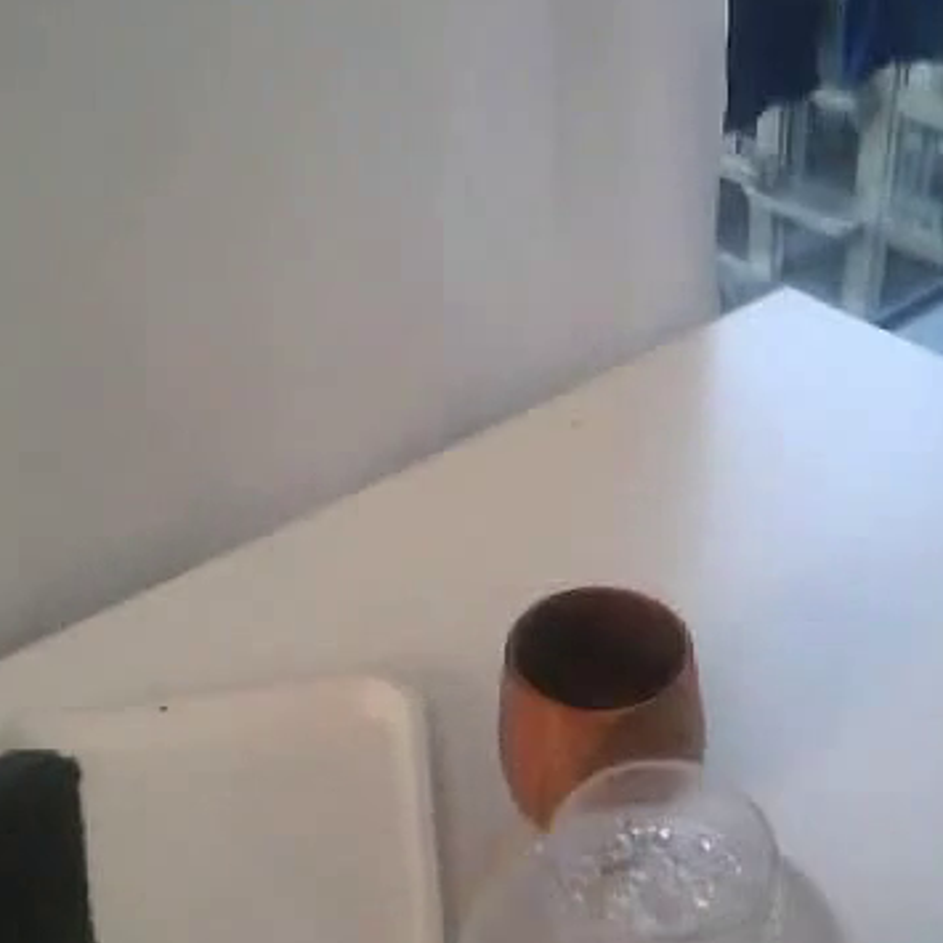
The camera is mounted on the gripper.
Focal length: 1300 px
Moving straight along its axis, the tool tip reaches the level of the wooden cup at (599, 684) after 337 mm.
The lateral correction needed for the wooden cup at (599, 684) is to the right.
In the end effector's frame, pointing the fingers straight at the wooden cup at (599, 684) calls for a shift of 11 mm to the right and 176 mm down.
